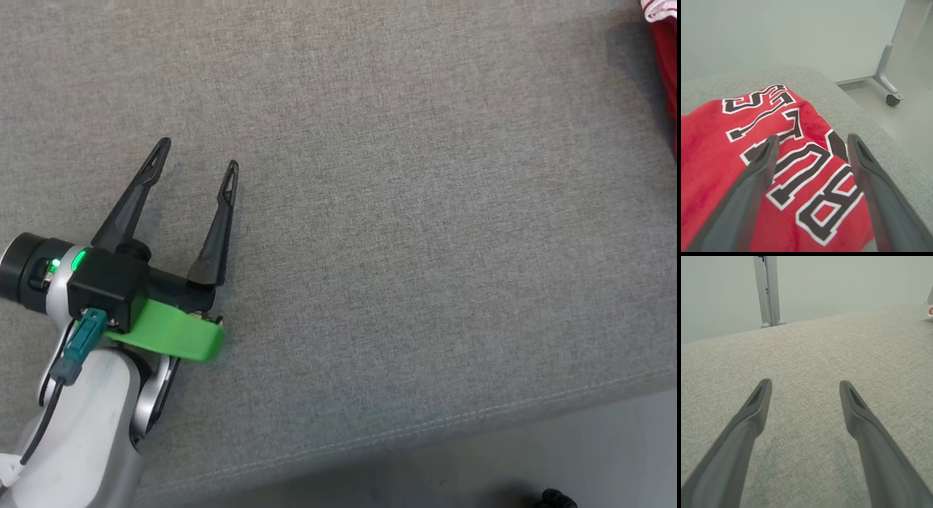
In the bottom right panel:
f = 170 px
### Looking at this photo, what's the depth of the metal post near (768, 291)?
The camera is 628 mm from the metal post near (768, 291).

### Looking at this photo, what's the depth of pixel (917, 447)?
The camera is 129 mm from pixel (917, 447).

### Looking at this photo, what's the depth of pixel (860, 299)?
The camera is 848 mm from pixel (860, 299).

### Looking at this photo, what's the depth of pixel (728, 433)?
The camera is 67 mm from pixel (728, 433).

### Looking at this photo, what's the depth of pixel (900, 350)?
The camera is 239 mm from pixel (900, 350).

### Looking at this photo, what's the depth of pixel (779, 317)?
The camera is 702 mm from pixel (779, 317).

